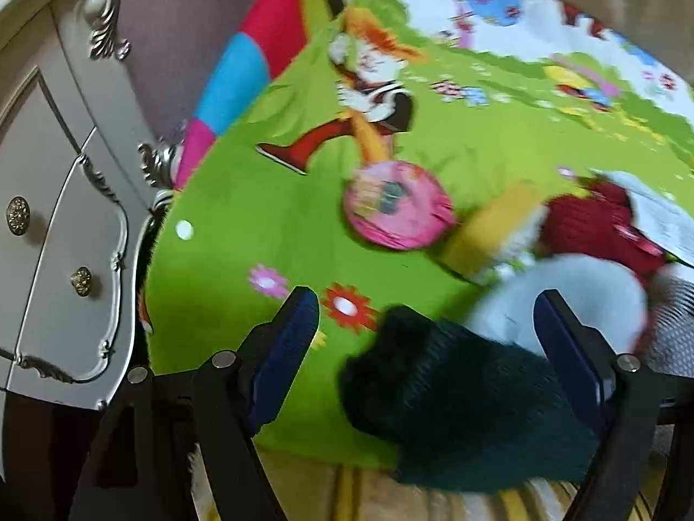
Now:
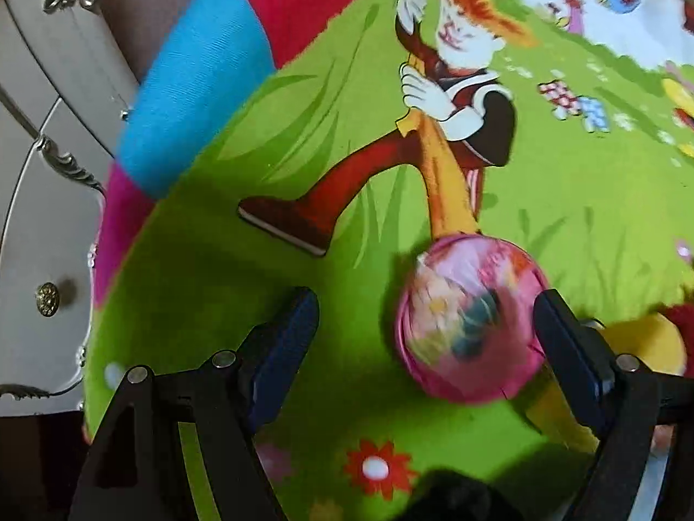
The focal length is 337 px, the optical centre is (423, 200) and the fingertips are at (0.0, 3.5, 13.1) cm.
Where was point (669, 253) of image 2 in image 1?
[550, 173]
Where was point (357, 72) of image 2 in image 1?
[312, 85]
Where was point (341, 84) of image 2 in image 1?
[305, 90]
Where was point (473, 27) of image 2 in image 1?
[383, 56]
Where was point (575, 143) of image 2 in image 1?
[459, 114]
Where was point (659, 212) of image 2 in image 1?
[536, 149]
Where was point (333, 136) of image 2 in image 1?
[303, 117]
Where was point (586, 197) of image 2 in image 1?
[470, 143]
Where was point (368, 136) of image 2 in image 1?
[323, 119]
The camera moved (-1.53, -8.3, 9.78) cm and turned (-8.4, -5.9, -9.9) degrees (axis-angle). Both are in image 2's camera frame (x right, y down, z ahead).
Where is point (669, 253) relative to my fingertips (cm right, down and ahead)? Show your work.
Match in image 1: (550, 173)
Lens distortion: too large to triangulate
Estimated depth ~ 19.1 cm
Right of the camera ~ 17.5 cm
Down from the camera ~ 3.8 cm
From the fingertips = (right, down, depth) - fingertips = (17.5, 3.8, 19.1) - (0.0, 3.5, 13.1) = (17.5, 0.3, 6.0) cm
Would closing now pinch that exact spot? no
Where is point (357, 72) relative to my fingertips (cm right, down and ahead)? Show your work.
Match in image 1: (312, 85)
Lens distortion: too large to triangulate
Estimated depth ~ 14.4 cm
Right of the camera ~ -3.0 cm
Down from the camera ~ -5.8 cm
From the fingertips = (right, down, depth) - fingertips = (-3.0, -5.8, 14.4) - (0.0, 3.5, 13.1) = (-3.0, -9.3, 1.3) cm
Would closing now pinch that exact spot? no
